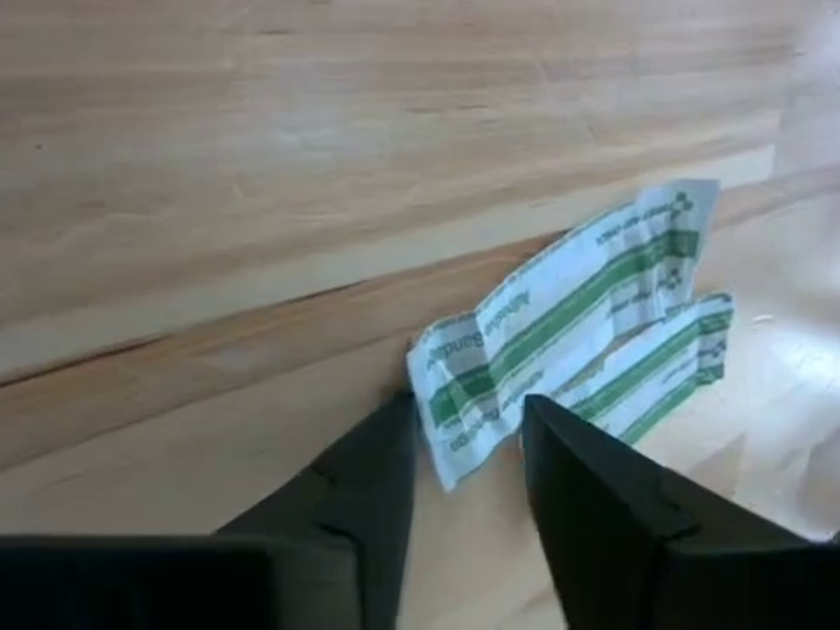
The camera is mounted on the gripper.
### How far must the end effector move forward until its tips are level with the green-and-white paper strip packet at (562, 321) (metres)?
about 0.019 m

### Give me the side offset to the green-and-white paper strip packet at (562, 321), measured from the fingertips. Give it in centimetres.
2.1 cm to the right

